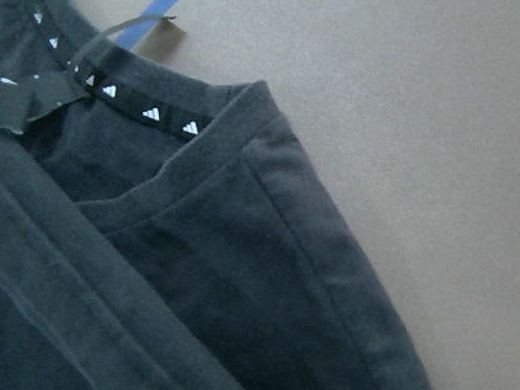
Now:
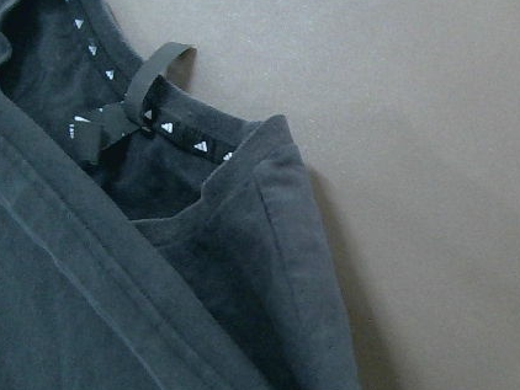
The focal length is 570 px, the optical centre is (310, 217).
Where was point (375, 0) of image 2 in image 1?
out of view
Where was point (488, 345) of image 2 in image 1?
out of view
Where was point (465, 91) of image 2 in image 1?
out of view
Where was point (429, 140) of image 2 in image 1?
out of view
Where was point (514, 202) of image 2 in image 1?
out of view
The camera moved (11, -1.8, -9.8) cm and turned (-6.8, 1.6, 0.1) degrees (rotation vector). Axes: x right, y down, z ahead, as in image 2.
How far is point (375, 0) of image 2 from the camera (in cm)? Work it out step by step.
Match in image 1: out of view, so can't triangulate
Depth ≈ 27.5 cm
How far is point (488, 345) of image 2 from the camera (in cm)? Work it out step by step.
Match in image 1: out of view, so can't triangulate
Depth ≈ 22.7 cm
